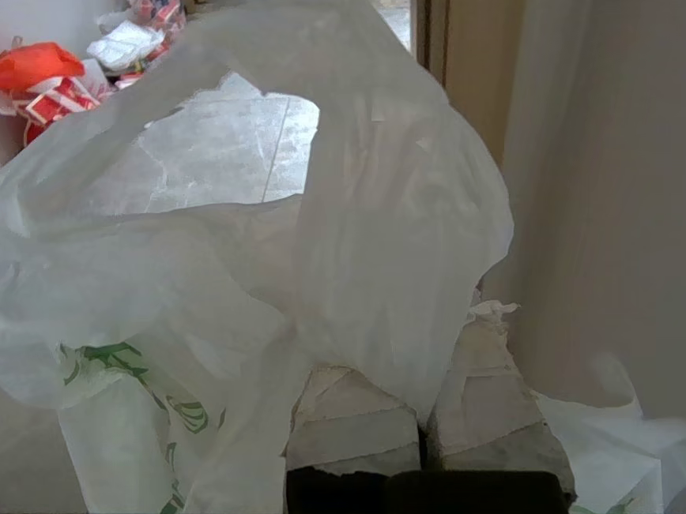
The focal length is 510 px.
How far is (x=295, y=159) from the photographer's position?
146.8cm

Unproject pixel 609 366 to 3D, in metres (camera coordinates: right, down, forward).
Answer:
(0.243, 0.100, 0.459)

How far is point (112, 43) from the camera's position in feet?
6.087

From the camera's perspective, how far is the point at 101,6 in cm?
201.7

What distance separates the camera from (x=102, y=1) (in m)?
2.017

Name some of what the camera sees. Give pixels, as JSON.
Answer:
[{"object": "thin translucent white trash bag", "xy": [227, 234]}]

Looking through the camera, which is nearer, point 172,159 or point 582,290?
point 582,290

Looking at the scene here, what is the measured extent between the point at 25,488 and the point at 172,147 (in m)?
1.022

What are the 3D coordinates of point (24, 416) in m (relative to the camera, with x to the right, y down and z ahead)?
(-0.586, 0.294, 0.945)

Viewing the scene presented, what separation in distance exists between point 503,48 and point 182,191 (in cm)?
107.6

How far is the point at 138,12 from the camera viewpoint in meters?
2.050

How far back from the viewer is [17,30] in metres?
1.558

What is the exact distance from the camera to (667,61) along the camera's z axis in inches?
13.67

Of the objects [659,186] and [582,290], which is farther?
[582,290]

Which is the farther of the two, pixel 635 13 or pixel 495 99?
pixel 495 99

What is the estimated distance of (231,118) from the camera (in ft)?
5.492

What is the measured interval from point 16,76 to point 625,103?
148.5 cm

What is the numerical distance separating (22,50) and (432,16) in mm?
1315
